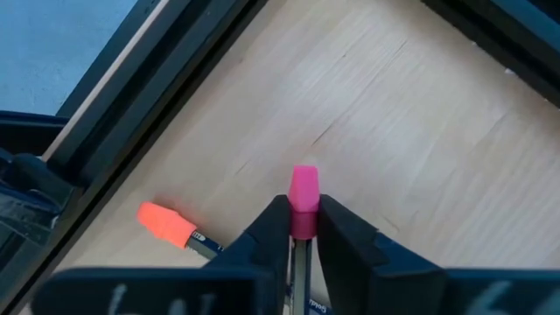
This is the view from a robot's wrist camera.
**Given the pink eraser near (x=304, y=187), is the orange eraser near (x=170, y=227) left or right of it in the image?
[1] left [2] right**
[1]

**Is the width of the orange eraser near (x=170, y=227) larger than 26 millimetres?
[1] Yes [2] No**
[2]

